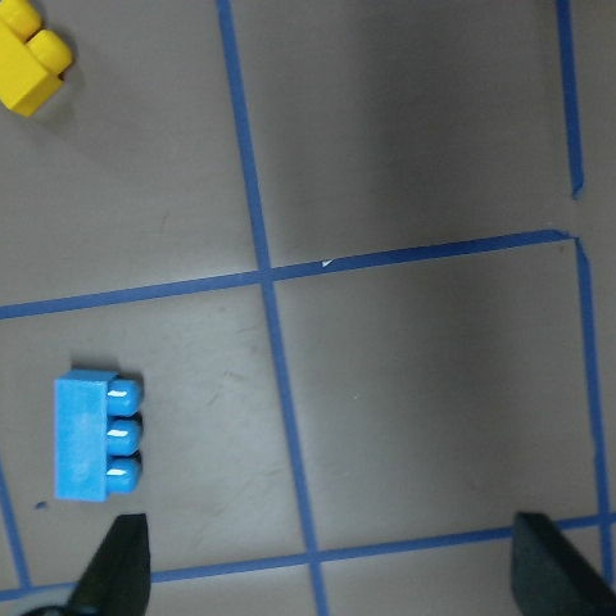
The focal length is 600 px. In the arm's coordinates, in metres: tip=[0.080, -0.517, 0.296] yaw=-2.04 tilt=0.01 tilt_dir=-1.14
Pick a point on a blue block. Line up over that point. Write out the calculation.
Blue block: at (95, 403)
Spot straight below the gripper: (306, 341)
Gap right in the picture ≈ -0.157 m
Gap up in the picture ≈ -0.037 m
Picture right, in the arm's axes = (cos(yaw), sin(yaw)) = (cos(-2.04), sin(-2.04)) = (-0.452, -0.892)
Picture up, in the arm's axes = (-sin(yaw), cos(yaw)) = (0.892, -0.452)
Move = gap right * picture right + gap up * picture up = -0.157 * (-0.452, -0.892) + (-0.037) * (0.892, -0.452) = (0.038, 0.157) m
Goal = tip + move = (0.080, -0.517) + (0.038, 0.157) = (0.118, -0.360) m
Distance to move = sqrt(0.038^2 + 0.157^2) = 0.162 m
Already lined up (within 0.02 m)? 0.162 >= 0.02, so no
